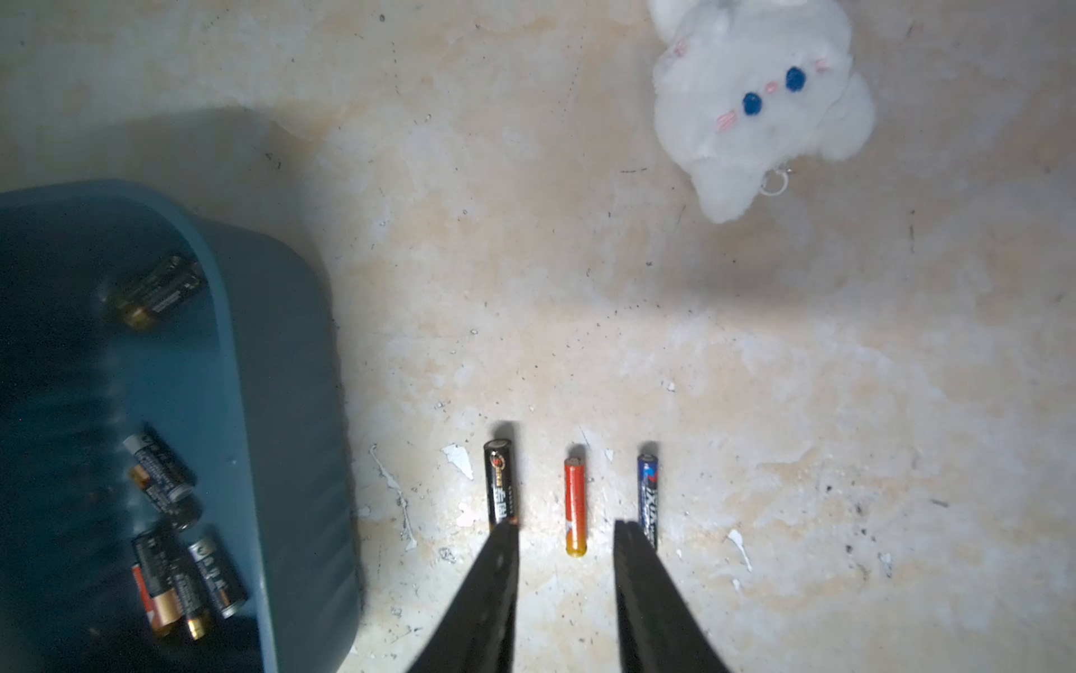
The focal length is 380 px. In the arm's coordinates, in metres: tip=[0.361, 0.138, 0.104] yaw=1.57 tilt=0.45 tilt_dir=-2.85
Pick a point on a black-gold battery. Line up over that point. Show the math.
Black-gold battery: at (499, 447)
Going straight down, the gripper lands at: (583, 434)
Error right in the picture: about -0.041 m
Error up in the picture: about -0.004 m
Picture right, in the arm's axes = (cos(yaw), sin(yaw)) = (cos(1.57), sin(1.57)) = (0.001, 1.000)
Picture up, in the arm's axes = (-sin(yaw), cos(yaw)) = (-1.000, 0.001)
Move = error right * picture right + error up * picture up = -0.041 * (0.001, 1.000) + (-0.004) * (-1.000, 0.001) = (0.004, -0.041) m
New position = tip + move = (0.361, 0.138) + (0.004, -0.041) = (0.365, 0.097) m
Length of the move = sqrt(0.004^2 + (-0.041)^2) = 0.041 m
Lined up already (within 0.02 m)? 0.041 >= 0.02, so no
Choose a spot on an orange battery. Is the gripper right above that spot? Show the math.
Orange battery: at (573, 466)
Going straight down, the gripper lands at: (583, 434)
Error right in the picture: about -0.005 m
Error up in the picture: about -0.012 m
Picture right, in the arm's axes = (cos(yaw), sin(yaw)) = (cos(1.57), sin(1.57)) = (0.001, 1.000)
Picture up, in the arm's axes = (-sin(yaw), cos(yaw)) = (-1.000, 0.001)
Move = error right * picture right + error up * picture up = -0.005 * (0.001, 1.000) + (-0.012) * (-1.000, 0.001) = (0.012, -0.005) m
New position = tip + move = (0.361, 0.138) + (0.012, -0.005) = (0.373, 0.133) m
Length of the move = sqrt(0.012^2 + (-0.005)^2) = 0.013 m
Lined up (within 0.02 m)? 0.013 < 0.02, so yes
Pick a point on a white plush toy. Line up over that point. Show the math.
White plush toy: at (764, 96)
Going straight down, the gripper lands at: (583, 434)
Error right in the picture: about 0.064 m
Error up in the picture: about 0.127 m
Picture right, in the arm's axes = (cos(yaw), sin(yaw)) = (cos(1.57), sin(1.57)) = (0.001, 1.000)
Picture up, in the arm's axes = (-sin(yaw), cos(yaw)) = (-1.000, 0.001)
Move = error right * picture right + error up * picture up = 0.064 * (0.001, 1.000) + 0.127 * (-1.000, 0.001) = (-0.127, 0.064) m
New position = tip + move = (0.361, 0.138) + (-0.127, 0.064) = (0.234, 0.202) m
Length of the move = sqrt((-0.127)^2 + 0.064^2) = 0.142 m
Lined up already (within 0.02 m)? 0.142 >= 0.02, so no
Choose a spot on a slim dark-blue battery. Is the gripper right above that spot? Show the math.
Slim dark-blue battery: at (648, 461)
Going straight down, the gripper lands at: (583, 434)
Error right in the picture: about 0.030 m
Error up in the picture: about -0.008 m
Picture right, in the arm's axes = (cos(yaw), sin(yaw)) = (cos(1.57), sin(1.57)) = (0.001, 1.000)
Picture up, in the arm's axes = (-sin(yaw), cos(yaw)) = (-1.000, 0.001)
Move = error right * picture right + error up * picture up = 0.030 * (0.001, 1.000) + (-0.008) * (-1.000, 0.001) = (0.008, 0.030) m
New position = tip + move = (0.361, 0.138) + (0.008, 0.030) = (0.369, 0.168) m
Length of the move = sqrt(0.008^2 + 0.030^2) = 0.031 m
Lined up (within 0.02 m)? 0.031 >= 0.02, so no
